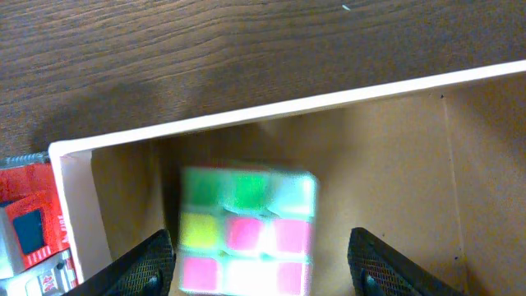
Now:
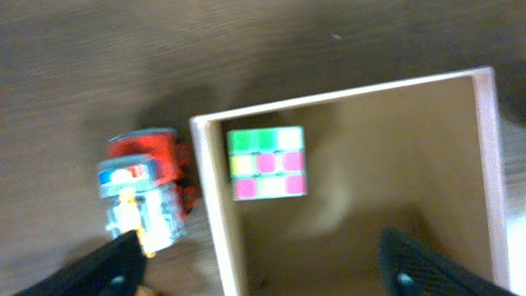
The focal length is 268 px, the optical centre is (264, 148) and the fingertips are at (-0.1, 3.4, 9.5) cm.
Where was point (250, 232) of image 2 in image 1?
out of view
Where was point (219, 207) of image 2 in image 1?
out of view
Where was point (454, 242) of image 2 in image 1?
out of view
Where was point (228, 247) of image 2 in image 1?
out of view
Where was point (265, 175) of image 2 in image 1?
[241, 255]
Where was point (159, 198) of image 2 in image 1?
[40, 285]
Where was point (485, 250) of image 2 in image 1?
out of view
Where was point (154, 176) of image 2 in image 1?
[16, 252]
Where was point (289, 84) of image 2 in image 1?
[273, 80]
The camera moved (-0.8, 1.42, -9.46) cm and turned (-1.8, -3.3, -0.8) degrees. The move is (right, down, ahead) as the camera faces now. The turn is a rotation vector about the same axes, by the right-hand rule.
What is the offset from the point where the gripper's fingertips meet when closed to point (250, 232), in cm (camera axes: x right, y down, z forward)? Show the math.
Match in image 1: out of view, so can't triangulate
Estimated depth ~ 27.5 cm
Right of the camera = (x - centre x) * depth / focal length = (250 - 264) * 27.5 / 268 = -1.4 cm
Down from the camera = (y - centre y) * depth / focal length = (232 - 148) * 27.5 / 268 = 8.6 cm
Offset = (right, down, depth) - fingertips = (-1.4, 8.6, 27.5) - (-0.1, 3.4, 9.5) = (-1.3, 5.2, 18.0) cm
Between the fingers? no
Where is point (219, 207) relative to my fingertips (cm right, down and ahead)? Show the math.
Match in image 1: out of view, so can't triangulate
Estimated depth ~ 17.7 cm
Right of the camera = (x - centre x) * depth / focal length = (219 - 264) * 17.7 / 268 = -3.0 cm
Down from the camera = (y - centre y) * depth / focal length = (207 - 148) * 17.7 / 268 = 3.9 cm
Offset = (right, down, depth) - fingertips = (-3.0, 3.9, 17.7) - (-0.1, 3.4, 9.5) = (-2.9, 0.5, 8.2) cm
Between the fingers? no
